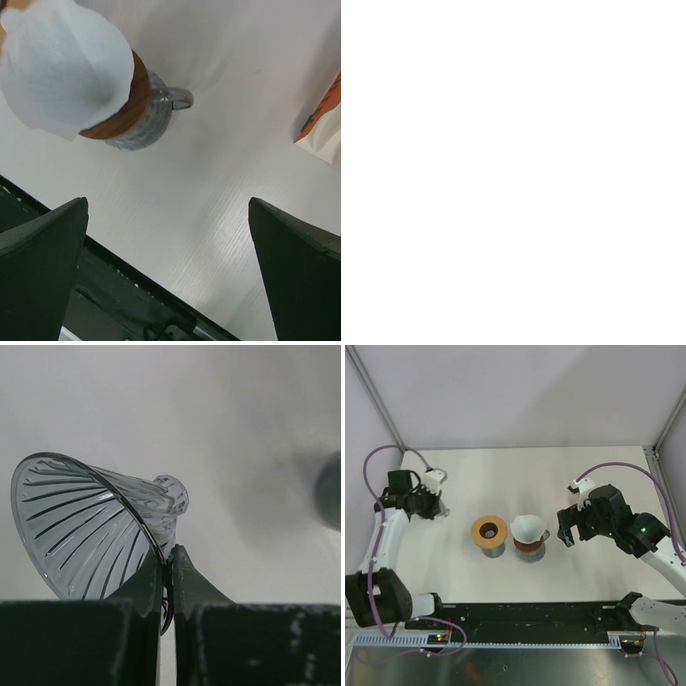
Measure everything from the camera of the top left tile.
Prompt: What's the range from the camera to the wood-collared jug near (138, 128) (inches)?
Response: Approx. 11.6 inches.

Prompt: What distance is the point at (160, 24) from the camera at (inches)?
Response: Approx. 14.5 inches.

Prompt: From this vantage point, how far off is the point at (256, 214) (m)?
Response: Approx. 0.137 meters.

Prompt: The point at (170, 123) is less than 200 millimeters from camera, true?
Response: No.

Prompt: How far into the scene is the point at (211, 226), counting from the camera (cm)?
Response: Approx. 37.2 centimeters.

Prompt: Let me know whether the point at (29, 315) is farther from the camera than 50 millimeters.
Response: Yes.

